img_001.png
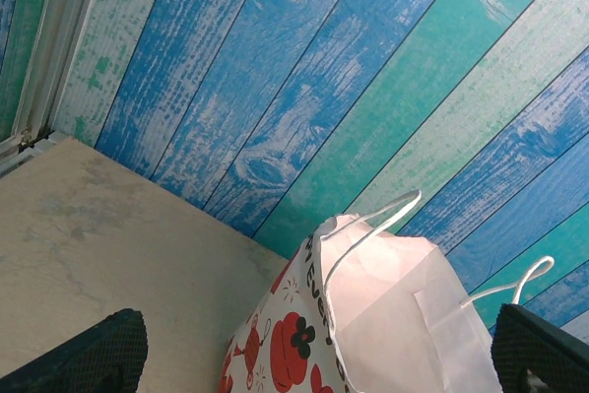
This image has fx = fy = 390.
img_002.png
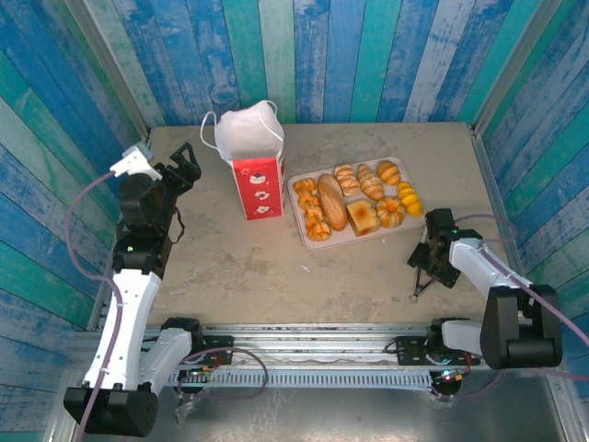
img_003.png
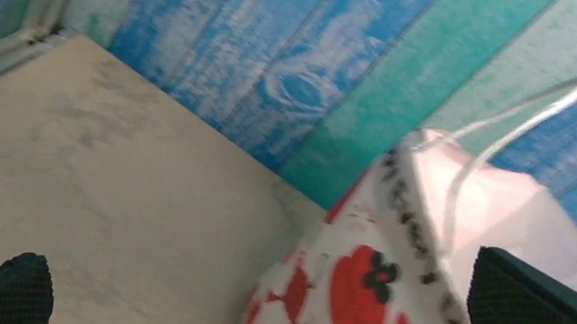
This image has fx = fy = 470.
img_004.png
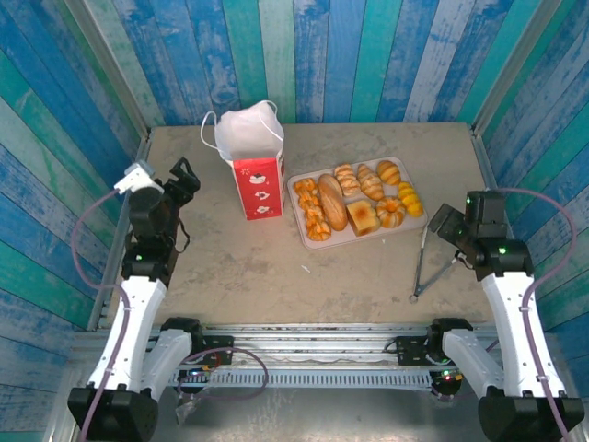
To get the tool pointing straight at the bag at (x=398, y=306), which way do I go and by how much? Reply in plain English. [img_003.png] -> Correction is 7.4 centimeters to the right and 13.0 centimeters down.
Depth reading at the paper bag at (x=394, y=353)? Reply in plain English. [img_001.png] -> That's 39.1 centimeters.
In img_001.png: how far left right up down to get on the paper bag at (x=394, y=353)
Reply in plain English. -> 7.7 centimeters to the right and 24.9 centimeters down.
